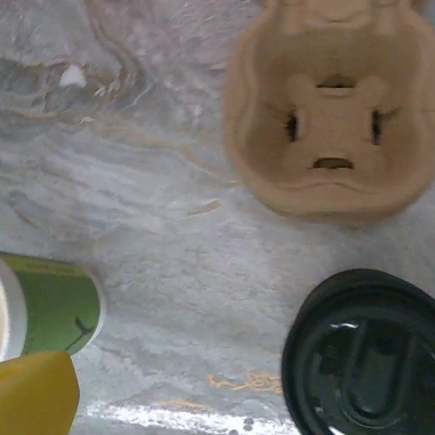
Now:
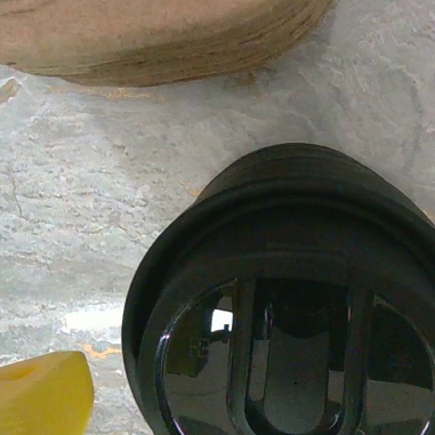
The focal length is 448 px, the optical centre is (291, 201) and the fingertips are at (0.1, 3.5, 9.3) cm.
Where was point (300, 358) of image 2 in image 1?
[380, 365]
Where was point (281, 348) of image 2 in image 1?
[371, 359]
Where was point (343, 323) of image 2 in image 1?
[404, 351]
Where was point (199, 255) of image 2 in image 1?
[342, 307]
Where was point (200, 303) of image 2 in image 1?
[339, 328]
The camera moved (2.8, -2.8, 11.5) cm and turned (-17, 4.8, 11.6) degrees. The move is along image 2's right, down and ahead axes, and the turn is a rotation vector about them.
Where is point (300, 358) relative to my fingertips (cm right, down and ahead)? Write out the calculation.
Same point in image 1: (380, 365)
Lens distortion: small
With the camera's turn undone = (380, 365) rotated by (17, -4.8, -11.6) degrees = (354, 209)
Disparity in y = 209 - 358 = -149 px
Pixels from centre = 209 - 201 = 8 px
Depth = (focal length * move down - pixels from centre * move ahead) / disparity = (448 * (-2.8) - 8 * 11.5) / (-149) = (-1254.4 - 92) / (-149) = -1346.4 / (-149) = 9.0 cm
Right of the camera = (x - centre x) * depth / focal length = (300 - 291) * 9.0 / 448 = 0.2 cm
Down from the camera = (y - centre y) * depth / focal length = (358 - 201) * 9.0 / 448 = 3.2 cm
Offset = (right, down, depth) - fingertips = (0.2, 3.2, 9.0) - (0.1, 3.5, 9.3) = (0.1, -0.3, -0.3) cm
Between the fingers? yes
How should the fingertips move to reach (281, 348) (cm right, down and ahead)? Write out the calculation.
Same point in image 1: (371, 359)
Lens distortion: small
With the camera's turn undone = (371, 359) rotated by (17, -4.8, -11.6) degrees = (345, 206)
Disparity in y = 206 - 348 = -142 px
Pixels from centre = 206 - 201 = 5 px
Depth = (focal length * move down - pixels from centre * move ahead) / disparity = (448 * (-2.8) - 5 * 11.5) / (-142) = (-1254.4 - 57.5) / (-142) = -1311.9 / (-142) = 9.2 cm
Right of the camera = (x - centre x) * depth / focal length = (281 - 291) * 9.2 / 448 = -0.2 cm
Down from the camera = (y - centre y) * depth / focal length = (348 - 201) * 9.2 / 448 = 3.0 cm
Offset = (right, down, depth) - fingertips = (-0.2, 3.0, 9.2) - (0.1, 3.5, 9.3) = (-0.3, -0.5, -0.1) cm
Between the fingers? yes
